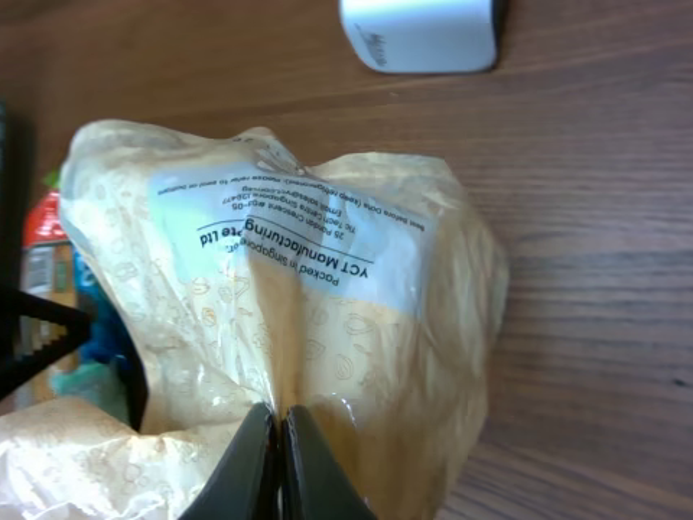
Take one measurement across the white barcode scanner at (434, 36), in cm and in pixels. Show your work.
Physical size ≈ 8.8 cm
Edges: (348, 36), (498, 36)
Apparent size = 498 − 348 = 150 px
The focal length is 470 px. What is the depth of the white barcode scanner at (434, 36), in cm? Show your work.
Depth = focal length × physical size ÷ apparent size = 470 × 8.8 ÷ 150 = 27.6 cm
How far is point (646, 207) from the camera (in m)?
0.24
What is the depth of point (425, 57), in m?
0.29
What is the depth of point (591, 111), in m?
0.26
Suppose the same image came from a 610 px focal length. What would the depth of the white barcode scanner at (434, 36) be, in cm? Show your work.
Depth = focal length × physical size ÷ apparent size = 610 × 8.8 ÷ 150 = 35.8 cm
